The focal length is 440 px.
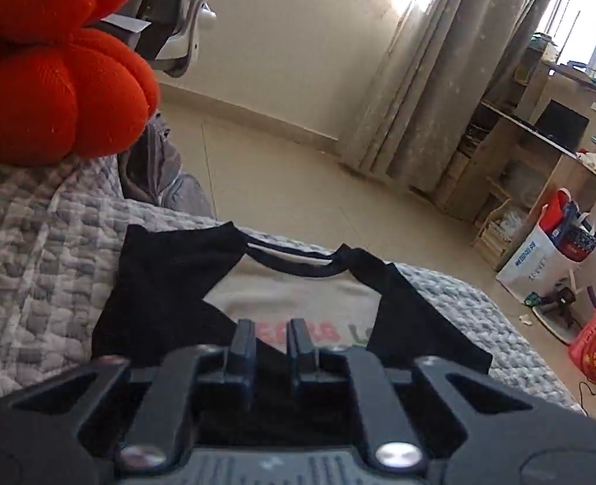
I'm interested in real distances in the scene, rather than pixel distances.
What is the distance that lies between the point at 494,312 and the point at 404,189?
1.998m

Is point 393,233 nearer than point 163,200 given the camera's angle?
No

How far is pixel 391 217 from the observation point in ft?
6.791

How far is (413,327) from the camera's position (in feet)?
1.450

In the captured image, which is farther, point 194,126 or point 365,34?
point 365,34

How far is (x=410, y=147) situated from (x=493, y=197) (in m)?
0.618

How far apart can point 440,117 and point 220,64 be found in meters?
1.253

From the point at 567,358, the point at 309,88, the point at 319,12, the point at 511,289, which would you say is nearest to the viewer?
the point at 567,358

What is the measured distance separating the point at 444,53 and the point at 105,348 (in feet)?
7.731

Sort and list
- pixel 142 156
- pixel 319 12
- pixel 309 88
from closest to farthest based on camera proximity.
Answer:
pixel 142 156
pixel 319 12
pixel 309 88

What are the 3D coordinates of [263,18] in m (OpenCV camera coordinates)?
(-0.165, -1.162, 2.052)

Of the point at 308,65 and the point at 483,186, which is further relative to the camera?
the point at 483,186

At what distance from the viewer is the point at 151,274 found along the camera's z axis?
1.129 feet

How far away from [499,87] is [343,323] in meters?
2.639

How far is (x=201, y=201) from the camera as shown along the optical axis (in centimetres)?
97.1

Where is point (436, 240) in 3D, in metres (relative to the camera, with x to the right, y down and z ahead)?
(0.681, -0.008, 2.070)

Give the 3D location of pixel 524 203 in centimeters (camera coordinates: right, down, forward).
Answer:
(126.2, -20.2, 218.6)

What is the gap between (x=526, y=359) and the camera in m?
0.518

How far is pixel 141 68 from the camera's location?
1.751 feet

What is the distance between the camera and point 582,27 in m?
2.088

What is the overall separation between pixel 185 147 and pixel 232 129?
51.7cm

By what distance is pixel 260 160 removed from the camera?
1979 millimetres

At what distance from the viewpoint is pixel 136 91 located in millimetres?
485
